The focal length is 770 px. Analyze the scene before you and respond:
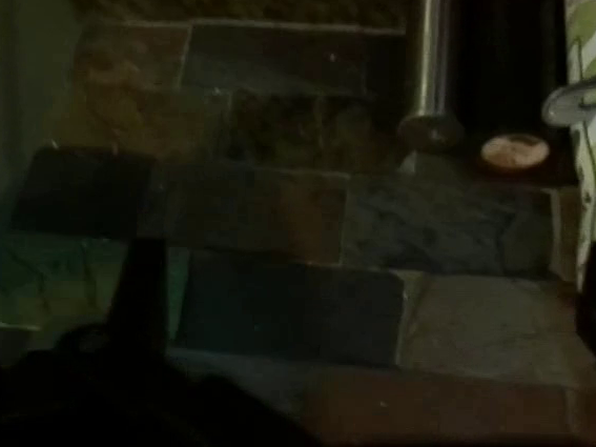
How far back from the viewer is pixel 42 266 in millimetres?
366

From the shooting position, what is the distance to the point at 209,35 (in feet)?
1.42

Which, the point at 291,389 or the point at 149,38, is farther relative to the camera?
the point at 149,38

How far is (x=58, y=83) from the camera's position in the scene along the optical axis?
42.0 cm

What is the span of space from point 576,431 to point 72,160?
266 millimetres

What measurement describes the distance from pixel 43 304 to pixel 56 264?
2.1 centimetres

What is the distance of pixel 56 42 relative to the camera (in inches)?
17.00

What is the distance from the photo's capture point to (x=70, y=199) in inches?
15.12

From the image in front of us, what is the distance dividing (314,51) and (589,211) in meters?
0.17

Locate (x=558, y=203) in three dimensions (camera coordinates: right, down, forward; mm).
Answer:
(120, -10, 370)

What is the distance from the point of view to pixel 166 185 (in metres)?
0.39

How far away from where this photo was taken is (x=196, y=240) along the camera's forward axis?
1.215 feet

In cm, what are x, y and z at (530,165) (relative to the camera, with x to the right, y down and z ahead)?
(10.7, -2.7, 37.0)

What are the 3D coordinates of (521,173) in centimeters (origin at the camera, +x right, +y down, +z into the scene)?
(10.6, -2.4, 37.8)

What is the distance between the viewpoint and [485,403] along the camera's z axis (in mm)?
329

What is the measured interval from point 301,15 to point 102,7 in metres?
0.12

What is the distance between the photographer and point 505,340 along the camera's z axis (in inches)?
13.41

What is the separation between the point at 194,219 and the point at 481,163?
0.14 meters

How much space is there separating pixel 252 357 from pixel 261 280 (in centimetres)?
3.7

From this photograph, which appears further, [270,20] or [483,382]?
[270,20]

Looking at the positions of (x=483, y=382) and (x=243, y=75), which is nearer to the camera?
(x=483, y=382)
